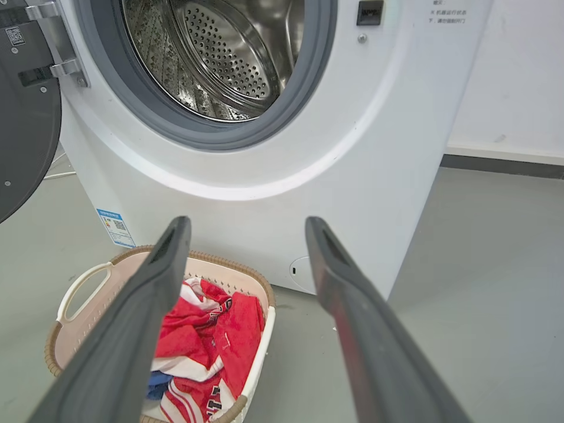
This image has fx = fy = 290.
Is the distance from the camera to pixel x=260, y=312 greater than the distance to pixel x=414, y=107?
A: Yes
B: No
A
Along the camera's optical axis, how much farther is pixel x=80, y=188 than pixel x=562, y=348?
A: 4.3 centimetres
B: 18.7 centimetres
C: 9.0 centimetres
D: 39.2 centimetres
D
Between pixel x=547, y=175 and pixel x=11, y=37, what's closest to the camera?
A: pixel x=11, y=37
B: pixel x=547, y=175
A
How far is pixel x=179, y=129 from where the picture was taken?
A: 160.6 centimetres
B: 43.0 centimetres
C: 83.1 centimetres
B
